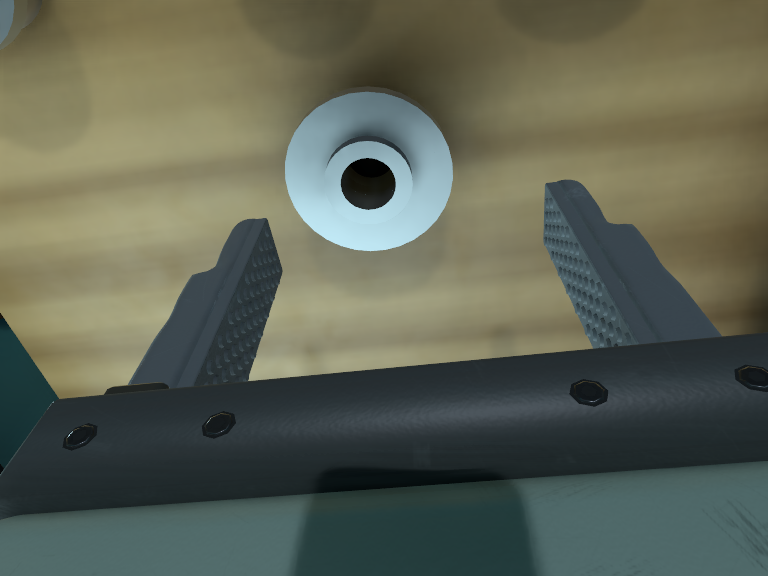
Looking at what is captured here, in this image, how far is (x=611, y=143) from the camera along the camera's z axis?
20.6 cm

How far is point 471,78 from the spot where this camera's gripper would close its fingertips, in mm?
70

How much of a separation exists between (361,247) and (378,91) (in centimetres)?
5.9

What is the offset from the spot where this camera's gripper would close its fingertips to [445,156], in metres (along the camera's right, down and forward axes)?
(0.015, -0.028, 0.022)

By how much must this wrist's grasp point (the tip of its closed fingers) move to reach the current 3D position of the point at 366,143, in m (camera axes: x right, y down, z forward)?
(-0.013, -0.030, 0.014)

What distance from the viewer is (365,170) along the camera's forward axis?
0.701ft

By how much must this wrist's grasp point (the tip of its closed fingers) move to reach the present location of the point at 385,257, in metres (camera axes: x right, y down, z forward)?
(-0.006, 0.004, 0.074)

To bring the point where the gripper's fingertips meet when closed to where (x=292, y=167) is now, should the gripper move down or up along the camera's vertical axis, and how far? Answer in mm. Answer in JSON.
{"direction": "up", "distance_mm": 25}

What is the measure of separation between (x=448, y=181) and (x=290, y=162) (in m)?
0.056

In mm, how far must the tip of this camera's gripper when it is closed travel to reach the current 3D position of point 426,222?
39

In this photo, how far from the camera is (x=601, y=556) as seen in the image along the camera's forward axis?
2.03 inches

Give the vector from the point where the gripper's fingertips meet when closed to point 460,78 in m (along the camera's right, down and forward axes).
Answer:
(0.021, -0.058, 0.031)

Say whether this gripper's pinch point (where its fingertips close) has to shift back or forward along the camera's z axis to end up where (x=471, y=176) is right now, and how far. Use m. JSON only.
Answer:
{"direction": "forward", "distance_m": 0.052}

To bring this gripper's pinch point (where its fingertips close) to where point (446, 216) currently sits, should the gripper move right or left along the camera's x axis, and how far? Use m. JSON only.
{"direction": "right", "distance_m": 0.020}

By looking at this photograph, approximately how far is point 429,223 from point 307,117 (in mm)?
58

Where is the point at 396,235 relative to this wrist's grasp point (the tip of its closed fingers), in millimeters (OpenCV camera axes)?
(-2, -2, 40)

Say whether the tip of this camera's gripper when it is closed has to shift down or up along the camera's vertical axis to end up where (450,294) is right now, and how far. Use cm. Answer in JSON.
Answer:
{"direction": "down", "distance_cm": 2.1}

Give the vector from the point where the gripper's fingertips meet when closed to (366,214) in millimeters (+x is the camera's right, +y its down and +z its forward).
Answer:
(-13, -9, 29)

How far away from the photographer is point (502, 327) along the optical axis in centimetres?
25.8

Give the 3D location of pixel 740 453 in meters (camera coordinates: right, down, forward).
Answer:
(0.040, 0.019, 0.060)
